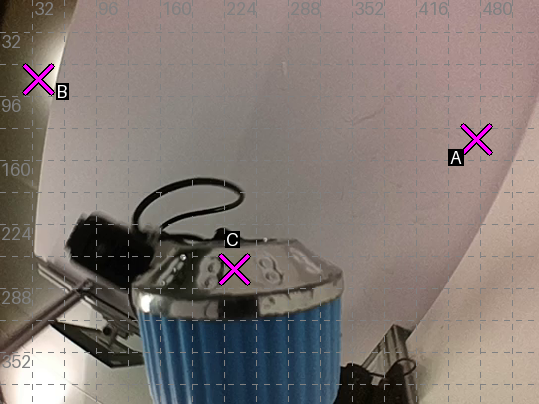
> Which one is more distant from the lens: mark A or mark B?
Mark B
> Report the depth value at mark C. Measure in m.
0.056 m
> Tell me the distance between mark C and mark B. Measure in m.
1.476 m
